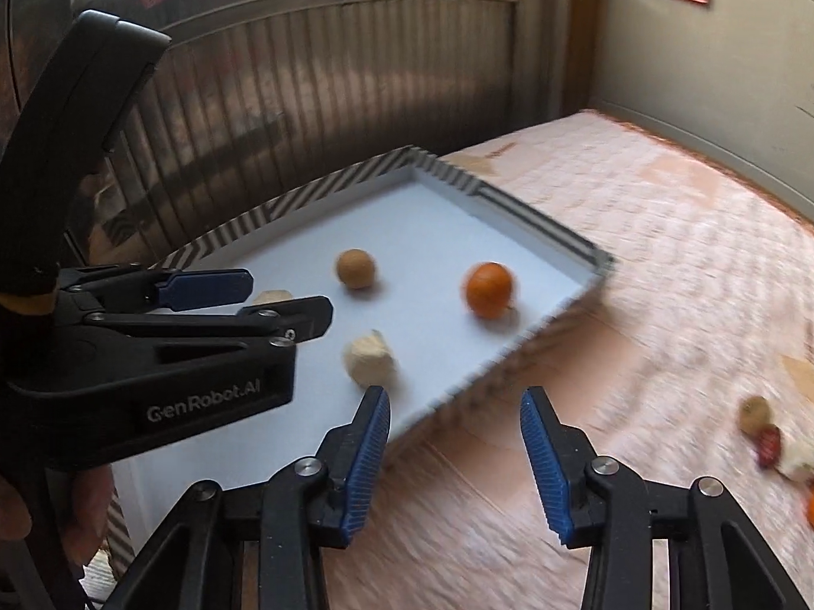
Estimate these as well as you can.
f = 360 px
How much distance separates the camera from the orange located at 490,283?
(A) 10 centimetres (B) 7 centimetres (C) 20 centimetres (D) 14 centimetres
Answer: C
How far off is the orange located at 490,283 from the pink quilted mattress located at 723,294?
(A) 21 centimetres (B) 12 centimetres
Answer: A
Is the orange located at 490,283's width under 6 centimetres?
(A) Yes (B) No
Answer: A
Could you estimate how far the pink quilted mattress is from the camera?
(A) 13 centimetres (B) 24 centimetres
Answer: B
